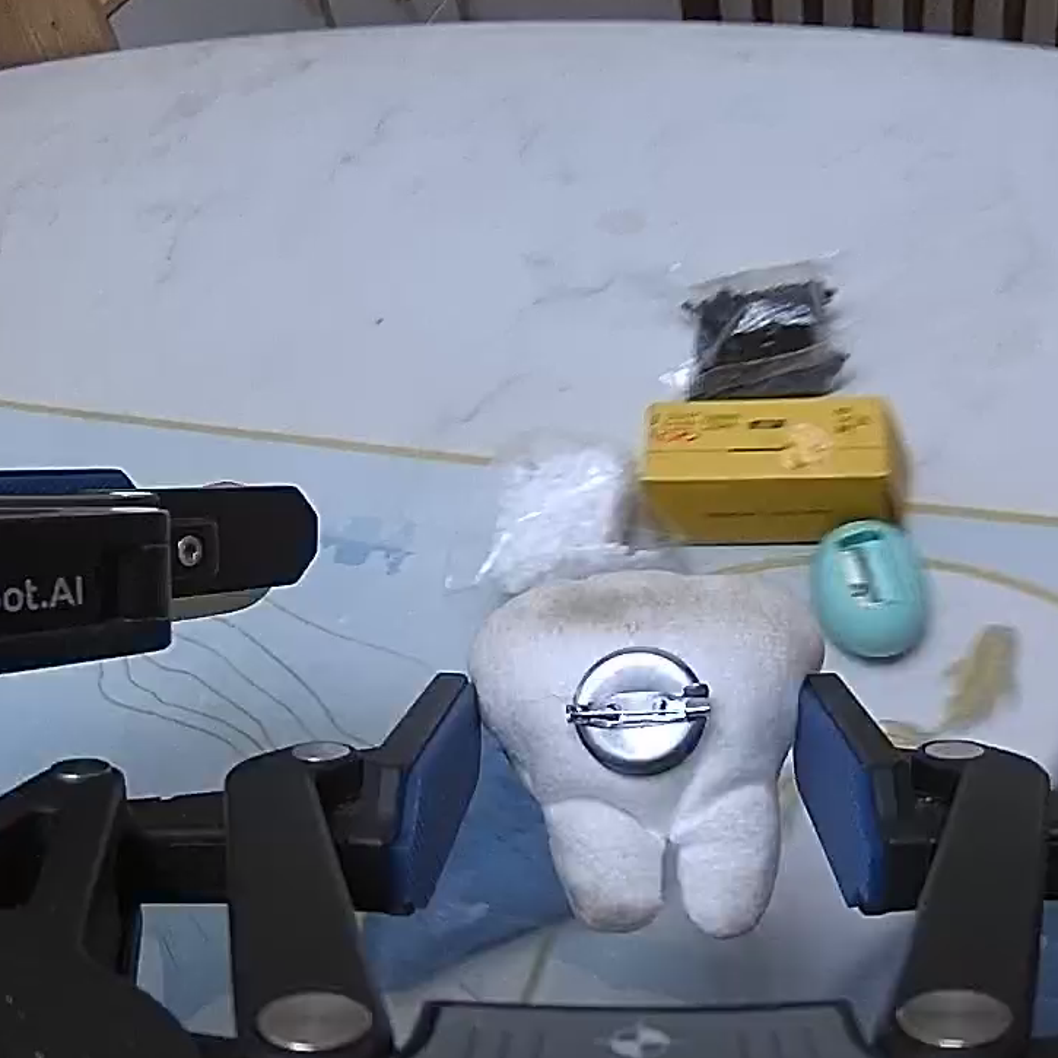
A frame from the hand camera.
Which thirds line could the yellow box near (x=731, y=470) reach without crossing the centre of the frame: right or left? Answer: right
Seen through the front of a slide of this image, which side holds the yellow box near (x=731, y=470), left or right? Answer: right
